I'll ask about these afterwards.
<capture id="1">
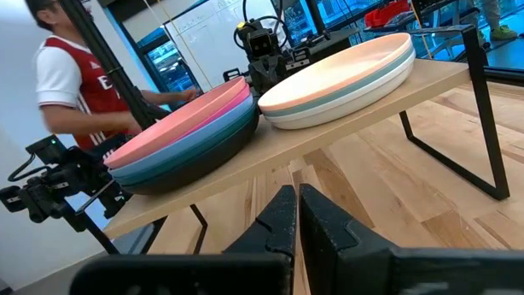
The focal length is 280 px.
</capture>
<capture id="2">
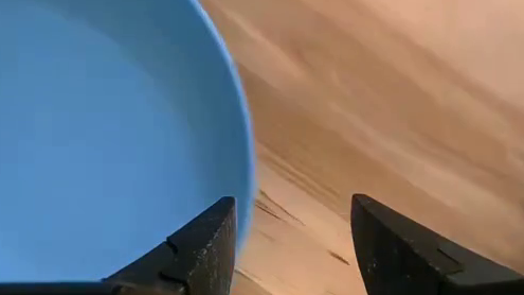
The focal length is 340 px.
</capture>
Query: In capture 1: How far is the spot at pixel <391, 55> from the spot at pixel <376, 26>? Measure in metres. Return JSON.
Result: {"result_m": 2.73}
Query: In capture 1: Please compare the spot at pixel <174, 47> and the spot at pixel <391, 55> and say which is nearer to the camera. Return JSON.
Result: {"result": "spot at pixel <391, 55>"}
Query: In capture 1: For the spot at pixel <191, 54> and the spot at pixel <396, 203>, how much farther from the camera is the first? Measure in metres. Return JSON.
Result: {"result_m": 3.14}
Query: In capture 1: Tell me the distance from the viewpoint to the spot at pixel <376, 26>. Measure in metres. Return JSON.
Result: {"result_m": 2.57}
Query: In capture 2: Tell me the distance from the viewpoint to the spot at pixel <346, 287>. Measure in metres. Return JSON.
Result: {"result_m": 0.17}
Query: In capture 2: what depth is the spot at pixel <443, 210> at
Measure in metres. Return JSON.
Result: {"result_m": 0.16}
